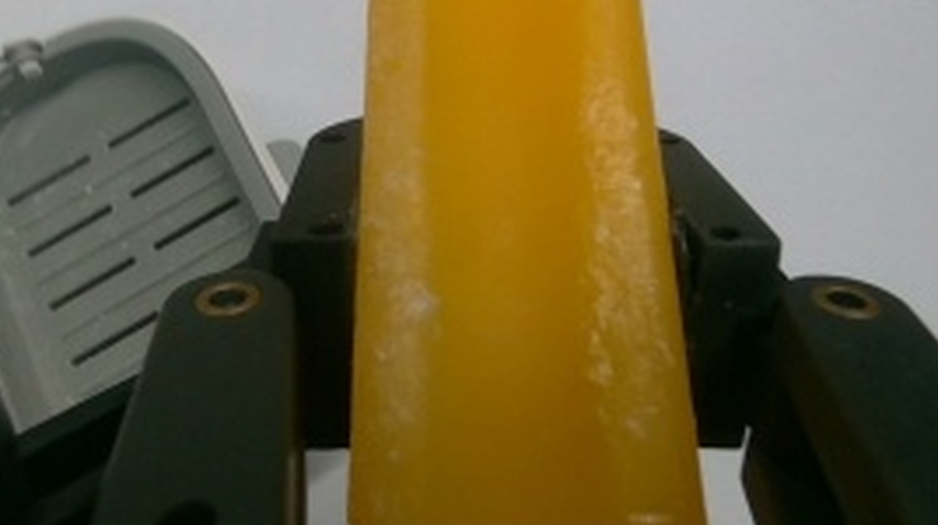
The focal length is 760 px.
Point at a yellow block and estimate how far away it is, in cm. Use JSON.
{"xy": [530, 519], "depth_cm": 6.7}
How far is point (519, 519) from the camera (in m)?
0.067
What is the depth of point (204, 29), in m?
0.263
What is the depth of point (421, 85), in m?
0.082
